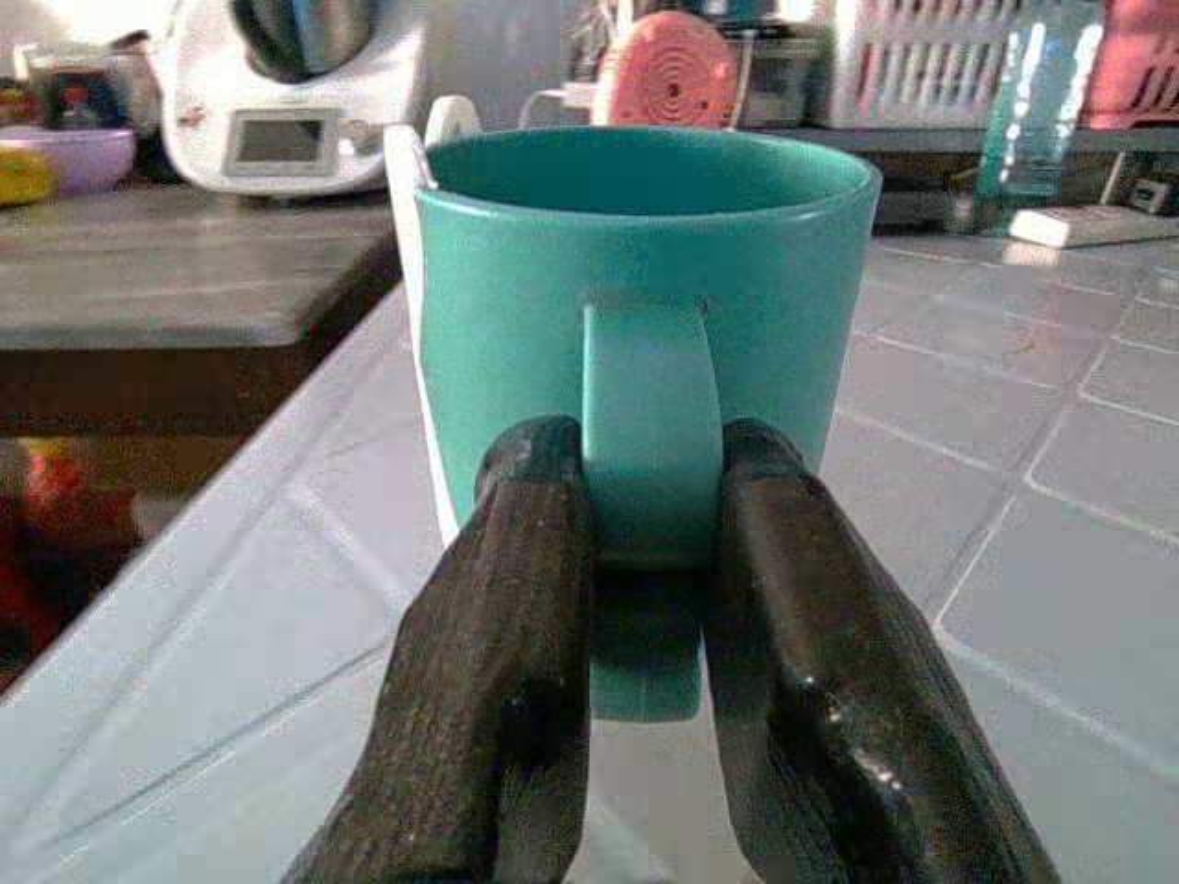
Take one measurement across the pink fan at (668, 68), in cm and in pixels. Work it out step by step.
Real size ~ 12.9 cm
Opposite edges: (600, 67), (738, 70)
Apparent size = sqrt((738 - 600)**2 + (70 - 67)**2) = 138 px
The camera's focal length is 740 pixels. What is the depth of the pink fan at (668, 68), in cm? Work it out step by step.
Distance = focal length * real size / apparent size = 740 * 12.9 / 138 = 69.2 cm
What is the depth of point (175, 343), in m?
0.479
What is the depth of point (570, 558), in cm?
6.7
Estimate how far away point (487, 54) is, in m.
0.941
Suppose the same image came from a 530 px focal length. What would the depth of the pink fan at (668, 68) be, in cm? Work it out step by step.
Distance = focal length * real size / apparent size = 530 * 12.9 / 138 = 49.5 cm
